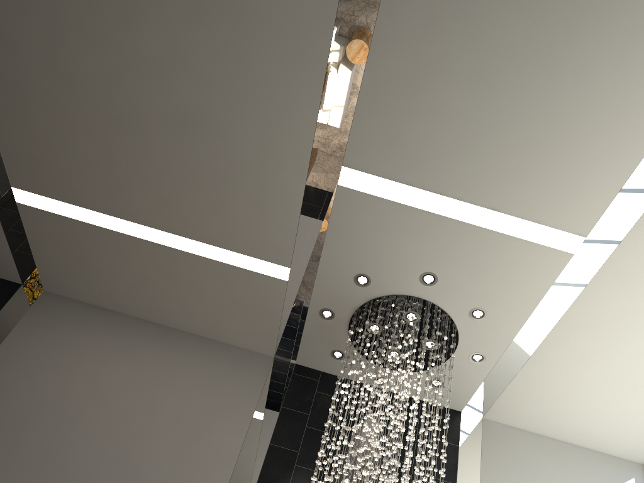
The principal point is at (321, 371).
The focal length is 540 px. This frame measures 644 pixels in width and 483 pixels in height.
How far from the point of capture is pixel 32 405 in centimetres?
624

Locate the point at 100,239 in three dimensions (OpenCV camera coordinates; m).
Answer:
(-2.57, -1.54, 6.31)

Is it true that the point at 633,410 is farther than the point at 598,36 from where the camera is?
Yes

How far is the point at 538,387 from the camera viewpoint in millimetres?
6635

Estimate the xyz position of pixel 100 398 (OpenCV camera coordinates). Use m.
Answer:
(-2.63, 0.32, 6.46)

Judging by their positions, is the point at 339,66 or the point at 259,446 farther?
the point at 259,446

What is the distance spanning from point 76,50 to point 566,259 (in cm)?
479

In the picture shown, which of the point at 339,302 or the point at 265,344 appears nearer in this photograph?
the point at 339,302

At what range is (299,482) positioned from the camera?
6.28 m

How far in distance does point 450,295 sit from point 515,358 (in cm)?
121

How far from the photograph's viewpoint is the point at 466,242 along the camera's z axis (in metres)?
5.29

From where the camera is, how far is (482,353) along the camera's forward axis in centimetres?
640

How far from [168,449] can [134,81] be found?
374 cm

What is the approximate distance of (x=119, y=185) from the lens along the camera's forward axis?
18.6 feet

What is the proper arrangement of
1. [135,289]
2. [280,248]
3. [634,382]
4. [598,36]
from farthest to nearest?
[135,289]
[634,382]
[280,248]
[598,36]

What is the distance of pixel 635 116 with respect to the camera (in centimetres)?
412

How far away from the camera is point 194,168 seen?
17.4ft

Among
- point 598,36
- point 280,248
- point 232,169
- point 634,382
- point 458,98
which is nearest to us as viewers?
point 598,36

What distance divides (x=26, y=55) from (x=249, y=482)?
4.64 metres

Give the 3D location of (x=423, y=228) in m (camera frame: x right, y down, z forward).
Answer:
(0.99, -1.39, 5.27)

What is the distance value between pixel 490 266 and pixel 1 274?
620 cm

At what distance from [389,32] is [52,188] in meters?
3.93

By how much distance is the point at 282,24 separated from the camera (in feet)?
13.7
